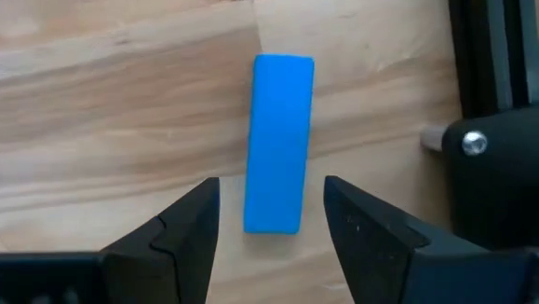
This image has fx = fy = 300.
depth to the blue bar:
128 mm
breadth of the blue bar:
26 mm
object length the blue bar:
76 mm
